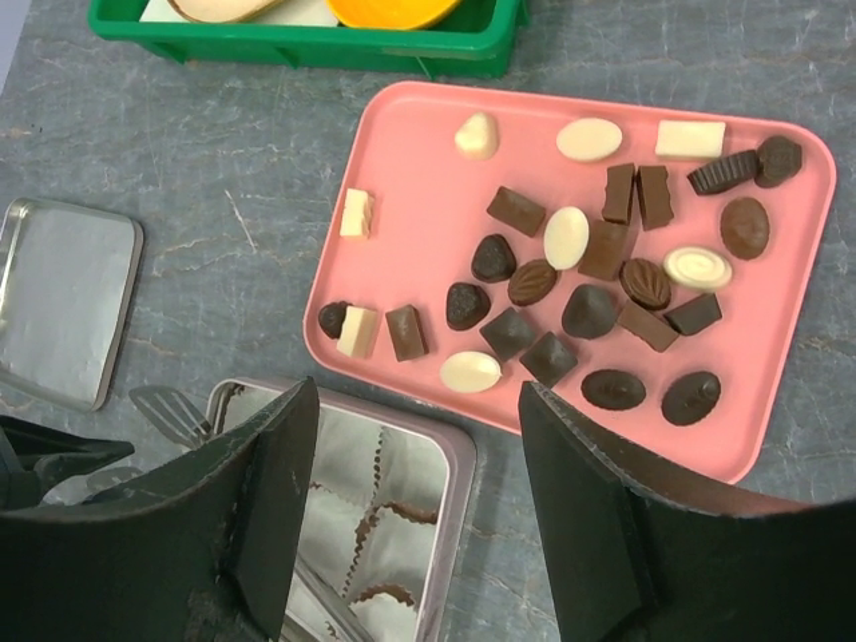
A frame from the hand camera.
Would it be wrong to say the part of the tray located at (744, 435) is in the left half of the picture? Return JSON. -> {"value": "yes"}
Does a rightward nudge carry the tray located at (744, 435) away from the centre or toward the centre of the image? Return JSON. -> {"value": "away from the centre"}
